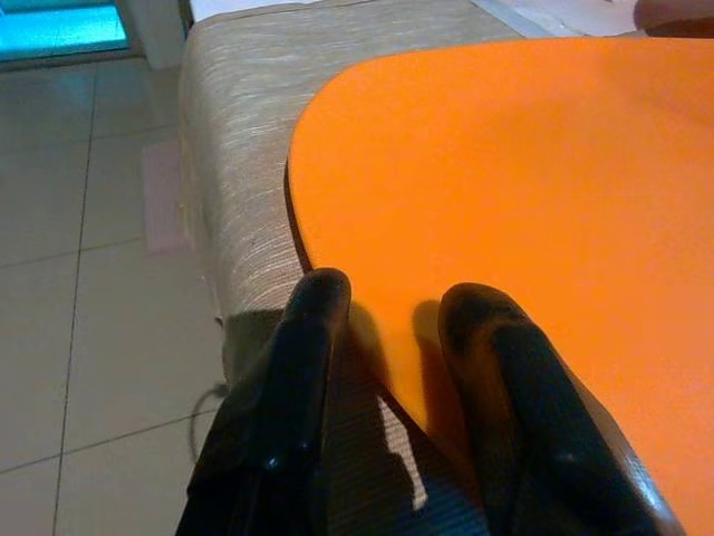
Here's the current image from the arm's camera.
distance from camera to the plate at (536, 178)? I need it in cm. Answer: That's 15.7 centimetres.
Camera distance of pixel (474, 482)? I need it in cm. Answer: That's 9.5 centimetres.
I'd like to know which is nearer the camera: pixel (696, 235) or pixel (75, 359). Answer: It looks like pixel (696, 235) is nearer.
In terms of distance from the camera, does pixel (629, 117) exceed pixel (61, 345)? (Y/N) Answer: N.
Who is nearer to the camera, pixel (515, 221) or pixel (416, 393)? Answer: Pixel (416, 393), by the look of it.
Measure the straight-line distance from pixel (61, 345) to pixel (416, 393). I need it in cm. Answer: Approximately 101.7 centimetres.
